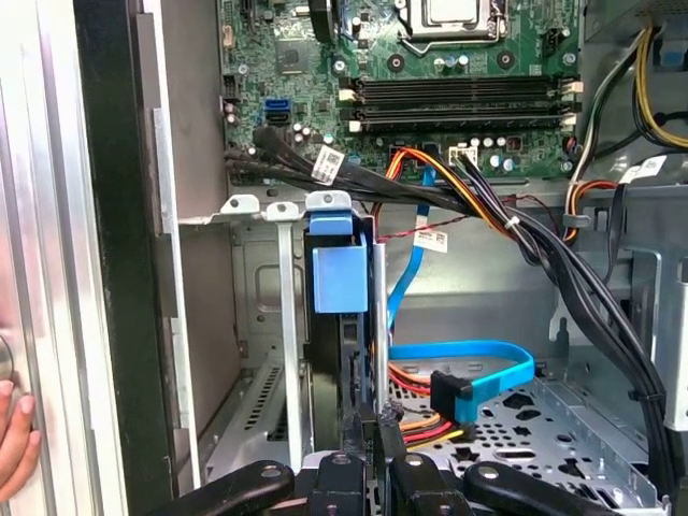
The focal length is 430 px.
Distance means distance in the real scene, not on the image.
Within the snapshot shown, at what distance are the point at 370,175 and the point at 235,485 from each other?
0.566 ft

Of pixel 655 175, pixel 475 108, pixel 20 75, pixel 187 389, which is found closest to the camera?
pixel 187 389

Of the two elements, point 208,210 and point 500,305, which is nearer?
point 208,210

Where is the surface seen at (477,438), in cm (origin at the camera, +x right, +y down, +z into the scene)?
(7.8, 10.1, 24.5)

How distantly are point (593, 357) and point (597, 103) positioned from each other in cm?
17.3

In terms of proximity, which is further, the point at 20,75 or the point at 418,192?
the point at 20,75

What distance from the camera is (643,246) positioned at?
23.3 cm

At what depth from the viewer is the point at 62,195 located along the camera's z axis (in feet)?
1.059

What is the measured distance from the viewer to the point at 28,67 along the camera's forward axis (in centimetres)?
31.1

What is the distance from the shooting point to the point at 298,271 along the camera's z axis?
0.175 m

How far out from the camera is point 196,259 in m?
0.245

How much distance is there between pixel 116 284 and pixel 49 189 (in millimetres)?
231

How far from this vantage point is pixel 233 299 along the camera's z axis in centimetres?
31.8

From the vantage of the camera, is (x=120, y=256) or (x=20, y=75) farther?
(x=20, y=75)

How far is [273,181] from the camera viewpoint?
301mm

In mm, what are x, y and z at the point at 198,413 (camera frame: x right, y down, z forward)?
(-74, 77, 219)

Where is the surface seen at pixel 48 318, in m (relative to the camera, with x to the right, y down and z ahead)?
(-0.235, 0.044, 0.337)

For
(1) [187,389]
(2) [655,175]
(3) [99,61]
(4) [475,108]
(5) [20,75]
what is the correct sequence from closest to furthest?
(3) [99,61] < (1) [187,389] < (2) [655,175] < (4) [475,108] < (5) [20,75]

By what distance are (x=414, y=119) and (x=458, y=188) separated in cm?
5.2

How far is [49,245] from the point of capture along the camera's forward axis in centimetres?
32.8

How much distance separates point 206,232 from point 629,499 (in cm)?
25.9

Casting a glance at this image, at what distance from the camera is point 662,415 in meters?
0.194

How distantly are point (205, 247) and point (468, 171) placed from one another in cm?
16.9
